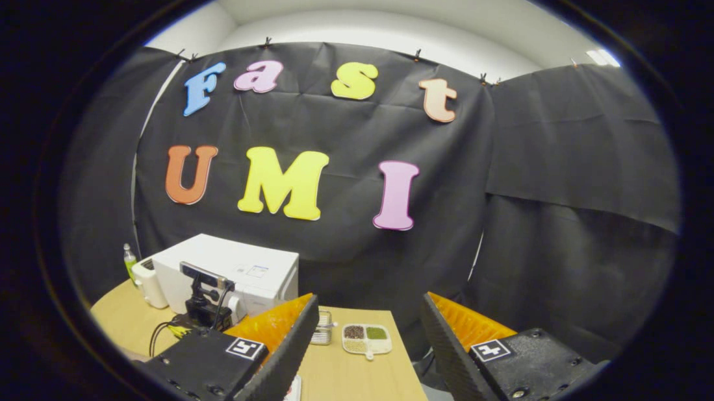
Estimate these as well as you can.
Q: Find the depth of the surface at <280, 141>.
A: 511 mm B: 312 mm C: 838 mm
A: C
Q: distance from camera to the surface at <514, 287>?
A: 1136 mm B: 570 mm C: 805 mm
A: B
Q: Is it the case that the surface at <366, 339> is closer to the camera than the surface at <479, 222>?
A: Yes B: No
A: A
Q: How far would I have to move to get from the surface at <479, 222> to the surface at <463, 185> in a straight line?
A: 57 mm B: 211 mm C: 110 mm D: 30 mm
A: B
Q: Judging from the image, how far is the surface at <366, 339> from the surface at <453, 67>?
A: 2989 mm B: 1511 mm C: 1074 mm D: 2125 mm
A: B
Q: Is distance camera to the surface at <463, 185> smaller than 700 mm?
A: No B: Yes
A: A
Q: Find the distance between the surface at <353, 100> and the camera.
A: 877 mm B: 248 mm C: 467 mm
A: A
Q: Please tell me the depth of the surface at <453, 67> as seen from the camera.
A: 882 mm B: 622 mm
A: A
